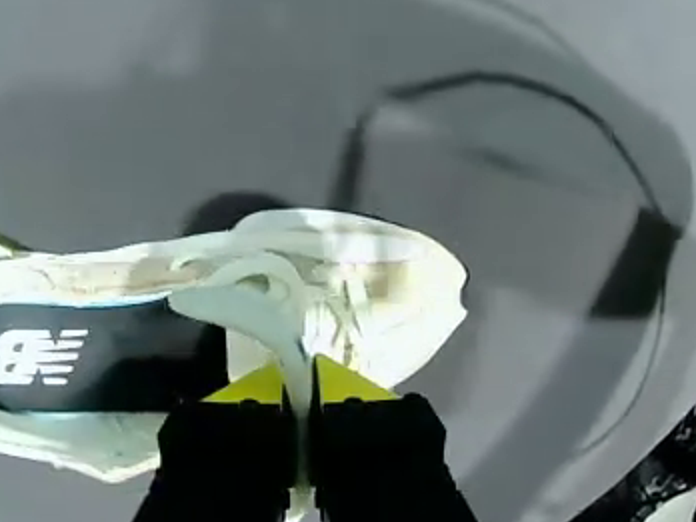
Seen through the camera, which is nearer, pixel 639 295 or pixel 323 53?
pixel 323 53

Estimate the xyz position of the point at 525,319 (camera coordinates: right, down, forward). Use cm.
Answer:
(13.1, 4.5, 29.3)

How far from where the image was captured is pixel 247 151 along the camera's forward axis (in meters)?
0.22

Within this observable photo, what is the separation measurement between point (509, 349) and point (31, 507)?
367 millimetres

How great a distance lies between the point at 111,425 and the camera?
6.83 inches

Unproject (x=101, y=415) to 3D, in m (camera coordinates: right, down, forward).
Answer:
(-0.120, 0.082, 0.178)

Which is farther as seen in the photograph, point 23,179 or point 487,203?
point 487,203

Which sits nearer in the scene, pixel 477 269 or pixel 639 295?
pixel 477 269

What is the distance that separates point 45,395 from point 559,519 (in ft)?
1.52

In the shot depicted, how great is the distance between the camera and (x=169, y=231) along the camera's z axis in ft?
0.71

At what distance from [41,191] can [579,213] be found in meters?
0.37

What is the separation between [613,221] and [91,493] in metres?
0.45

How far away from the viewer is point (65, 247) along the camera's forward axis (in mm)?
199

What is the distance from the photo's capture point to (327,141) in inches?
9.29

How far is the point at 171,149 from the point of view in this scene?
0.692 ft

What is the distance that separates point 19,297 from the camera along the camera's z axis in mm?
161

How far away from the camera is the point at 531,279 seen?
290 millimetres

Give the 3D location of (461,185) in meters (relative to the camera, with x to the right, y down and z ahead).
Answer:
(0.074, -0.047, 0.265)

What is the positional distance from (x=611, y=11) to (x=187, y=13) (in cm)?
38.4

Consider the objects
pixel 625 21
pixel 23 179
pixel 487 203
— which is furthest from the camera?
pixel 625 21

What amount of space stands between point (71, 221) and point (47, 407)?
104 mm

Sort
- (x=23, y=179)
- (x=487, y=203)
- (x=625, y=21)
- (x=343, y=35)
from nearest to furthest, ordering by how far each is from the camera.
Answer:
(x=23, y=179)
(x=343, y=35)
(x=487, y=203)
(x=625, y=21)

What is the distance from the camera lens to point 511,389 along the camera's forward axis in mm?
296
